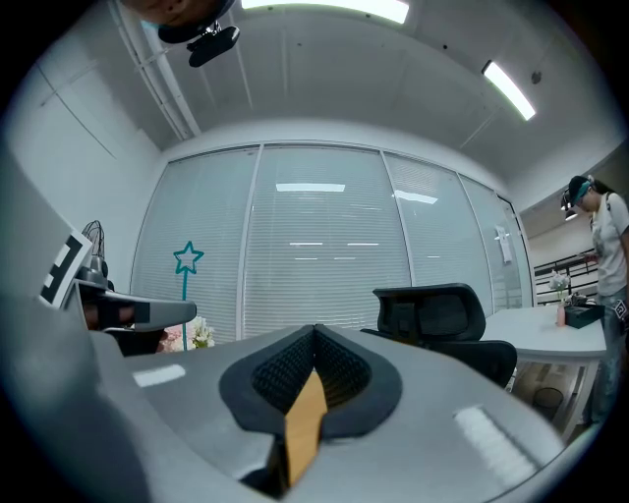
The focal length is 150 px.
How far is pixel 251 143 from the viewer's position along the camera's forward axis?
44.90 inches

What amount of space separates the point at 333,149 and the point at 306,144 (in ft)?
0.829

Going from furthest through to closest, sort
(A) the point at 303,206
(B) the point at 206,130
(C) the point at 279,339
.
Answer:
(B) the point at 206,130, (A) the point at 303,206, (C) the point at 279,339

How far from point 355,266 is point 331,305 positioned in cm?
27.8

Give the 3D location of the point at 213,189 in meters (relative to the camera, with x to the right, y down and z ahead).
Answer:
(-0.793, -0.499, 1.012)

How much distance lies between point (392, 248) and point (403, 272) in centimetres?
18.5

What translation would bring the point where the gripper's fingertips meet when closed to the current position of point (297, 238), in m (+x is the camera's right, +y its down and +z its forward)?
(-0.092, -0.136, 0.834)

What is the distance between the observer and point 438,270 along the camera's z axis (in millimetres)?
941

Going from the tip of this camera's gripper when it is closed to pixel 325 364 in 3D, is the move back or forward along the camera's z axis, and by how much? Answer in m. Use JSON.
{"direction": "back", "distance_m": 0.018}

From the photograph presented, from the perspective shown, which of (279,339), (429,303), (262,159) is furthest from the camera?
(262,159)

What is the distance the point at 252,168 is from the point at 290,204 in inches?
19.87

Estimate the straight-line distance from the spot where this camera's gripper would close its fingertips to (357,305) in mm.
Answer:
836

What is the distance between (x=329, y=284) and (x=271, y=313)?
385 mm

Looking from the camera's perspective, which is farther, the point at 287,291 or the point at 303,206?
the point at 303,206

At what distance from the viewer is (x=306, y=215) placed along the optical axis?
98.6cm

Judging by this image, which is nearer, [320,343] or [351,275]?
[320,343]

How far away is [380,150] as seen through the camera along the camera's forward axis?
3.999ft

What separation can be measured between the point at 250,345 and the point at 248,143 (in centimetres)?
160.1

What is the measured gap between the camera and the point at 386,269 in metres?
0.916

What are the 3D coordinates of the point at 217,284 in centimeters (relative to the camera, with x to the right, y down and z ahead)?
(-60.1, 21.0, 83.6)

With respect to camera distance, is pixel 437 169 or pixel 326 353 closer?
pixel 326 353

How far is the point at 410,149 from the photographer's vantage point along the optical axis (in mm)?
1318

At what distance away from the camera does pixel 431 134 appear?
1521mm

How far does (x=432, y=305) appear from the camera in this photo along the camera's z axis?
297 millimetres

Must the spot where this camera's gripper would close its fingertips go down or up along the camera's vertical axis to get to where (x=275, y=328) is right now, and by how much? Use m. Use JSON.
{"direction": "down", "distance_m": 0.397}

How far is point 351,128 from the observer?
4.324ft

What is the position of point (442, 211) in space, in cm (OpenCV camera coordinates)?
(121.0, -36.9, 110.2)
